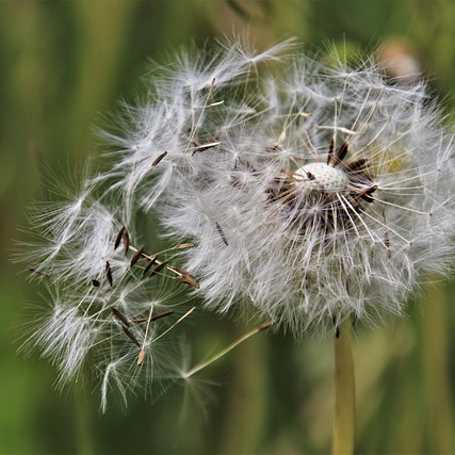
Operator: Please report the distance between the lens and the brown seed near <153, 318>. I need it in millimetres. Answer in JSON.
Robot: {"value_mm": 161}
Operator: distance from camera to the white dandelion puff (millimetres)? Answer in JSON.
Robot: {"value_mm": 159}
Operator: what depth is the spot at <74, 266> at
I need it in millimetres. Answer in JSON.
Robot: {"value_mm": 166}
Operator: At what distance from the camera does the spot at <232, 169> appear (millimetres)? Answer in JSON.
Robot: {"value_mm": 166}
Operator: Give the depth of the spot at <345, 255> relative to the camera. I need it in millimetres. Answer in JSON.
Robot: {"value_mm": 156}
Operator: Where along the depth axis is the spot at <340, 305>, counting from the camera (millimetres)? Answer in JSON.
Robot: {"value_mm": 154}
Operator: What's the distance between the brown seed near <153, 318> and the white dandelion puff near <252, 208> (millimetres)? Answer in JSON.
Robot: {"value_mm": 16}
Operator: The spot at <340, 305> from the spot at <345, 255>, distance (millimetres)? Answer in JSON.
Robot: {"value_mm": 6}
